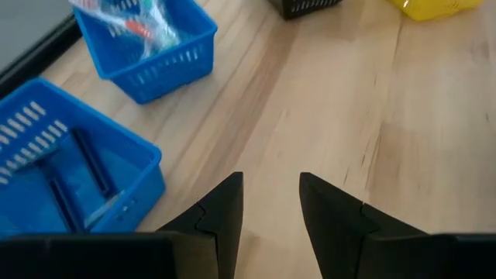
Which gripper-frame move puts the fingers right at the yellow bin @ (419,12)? right 18.6 cm, up 9.9 cm and forward 22.6 cm
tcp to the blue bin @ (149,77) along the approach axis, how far 14.7 cm
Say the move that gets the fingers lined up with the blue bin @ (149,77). left 10.6 cm and up 3.2 cm
